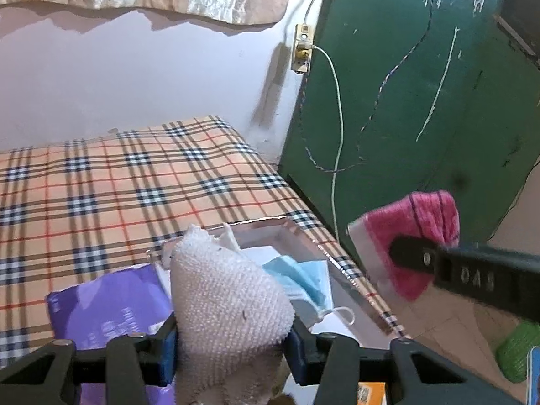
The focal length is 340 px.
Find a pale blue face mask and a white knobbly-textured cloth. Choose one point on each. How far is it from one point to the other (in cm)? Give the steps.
Pale blue face mask: pixel (306, 281), depth ≈ 33.4 cm
White knobbly-textured cloth: pixel (235, 314), depth ≈ 11.7 cm
Difference across the image ≈ 7.3 cm
Depth difference = 33.4 - 11.7 = 21.7 cm
Total distance = √(difference across the image² + depth difference²) = √(7.3² + 21.7²) = 22.9 cm
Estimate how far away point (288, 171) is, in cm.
126.2
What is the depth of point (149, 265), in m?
0.28
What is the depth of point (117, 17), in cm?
73.5
